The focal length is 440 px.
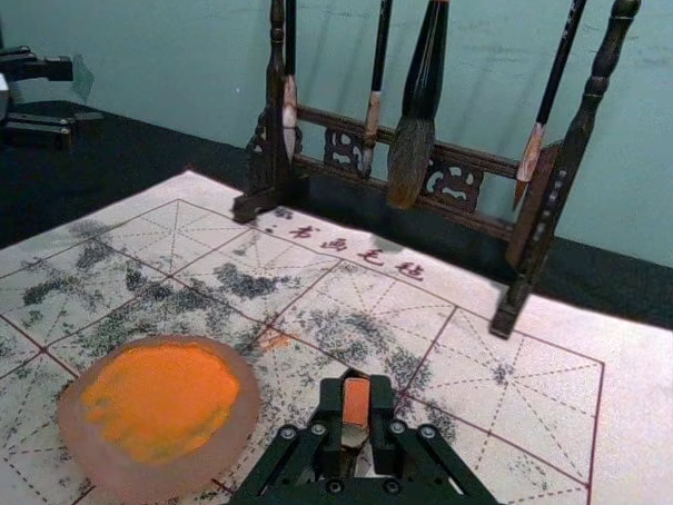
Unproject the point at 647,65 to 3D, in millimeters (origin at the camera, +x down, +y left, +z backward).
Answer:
(-148, -245, -343)

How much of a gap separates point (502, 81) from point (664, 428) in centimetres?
30.1

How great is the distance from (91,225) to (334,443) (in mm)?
350

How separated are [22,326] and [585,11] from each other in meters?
0.48

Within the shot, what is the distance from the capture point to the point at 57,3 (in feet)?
2.12

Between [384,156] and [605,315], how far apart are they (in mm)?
262

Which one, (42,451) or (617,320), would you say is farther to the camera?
(617,320)

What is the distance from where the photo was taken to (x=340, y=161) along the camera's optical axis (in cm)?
38.9

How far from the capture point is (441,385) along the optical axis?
26.2 centimetres

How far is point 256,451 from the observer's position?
22.4 cm

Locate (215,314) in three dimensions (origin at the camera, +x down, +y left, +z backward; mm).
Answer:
(43, 85, -307)

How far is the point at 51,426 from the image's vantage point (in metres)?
0.23

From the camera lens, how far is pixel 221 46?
0.54 metres

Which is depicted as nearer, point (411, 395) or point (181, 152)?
point (411, 395)

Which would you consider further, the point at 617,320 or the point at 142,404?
the point at 617,320

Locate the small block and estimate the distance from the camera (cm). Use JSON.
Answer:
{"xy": [356, 402], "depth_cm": 15.9}

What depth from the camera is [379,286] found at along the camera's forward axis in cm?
34.2

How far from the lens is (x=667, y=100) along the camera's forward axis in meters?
0.35
